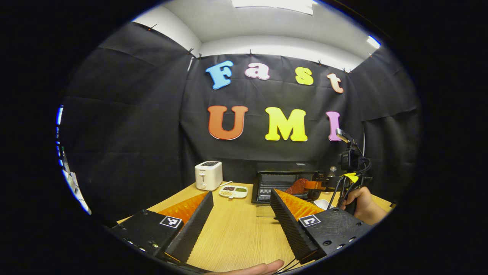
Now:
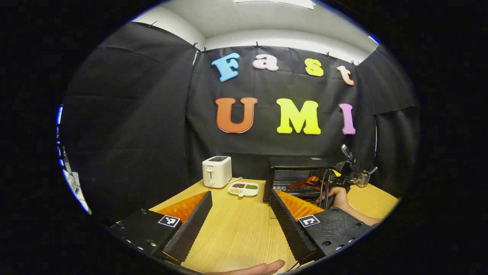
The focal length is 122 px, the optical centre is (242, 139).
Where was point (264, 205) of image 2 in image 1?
[252, 206]
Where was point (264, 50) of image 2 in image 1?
[257, 58]
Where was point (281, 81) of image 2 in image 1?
[271, 90]
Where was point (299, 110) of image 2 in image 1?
[286, 118]
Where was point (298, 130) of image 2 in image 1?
[285, 138]
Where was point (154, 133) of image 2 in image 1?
[150, 138]
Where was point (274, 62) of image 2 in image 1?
[266, 70]
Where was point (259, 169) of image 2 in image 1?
[248, 173]
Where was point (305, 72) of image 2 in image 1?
[295, 81]
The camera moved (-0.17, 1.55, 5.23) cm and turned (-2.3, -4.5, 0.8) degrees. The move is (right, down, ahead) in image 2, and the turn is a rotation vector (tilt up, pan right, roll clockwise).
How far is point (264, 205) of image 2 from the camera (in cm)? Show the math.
Match in image 1: (252, 206)
Lens distortion: too large to triangulate
Depth by eye ≈ 42.9 cm
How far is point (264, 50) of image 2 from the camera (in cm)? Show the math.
Match in image 1: (257, 58)
Lens distortion: too large to triangulate
Depth by eye ≈ 83.1 cm
